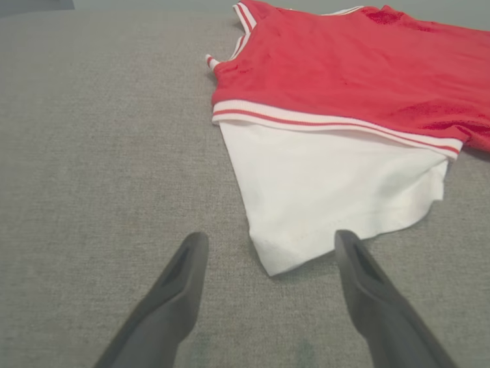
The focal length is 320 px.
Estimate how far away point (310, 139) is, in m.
0.205
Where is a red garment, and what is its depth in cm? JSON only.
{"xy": [435, 84], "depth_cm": 26.1}
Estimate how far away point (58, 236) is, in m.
0.156
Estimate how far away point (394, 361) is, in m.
0.067
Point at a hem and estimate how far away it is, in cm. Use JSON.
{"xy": [232, 111], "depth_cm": 20.8}
